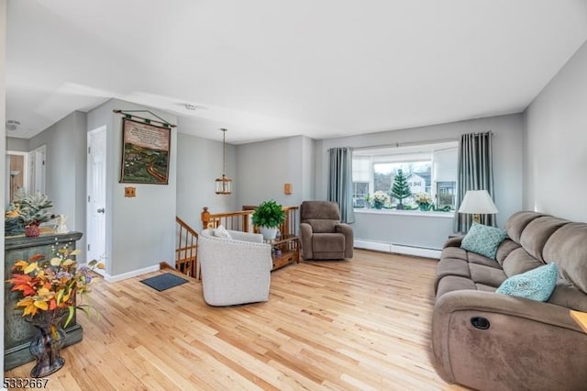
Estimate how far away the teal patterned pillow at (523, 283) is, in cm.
153.6
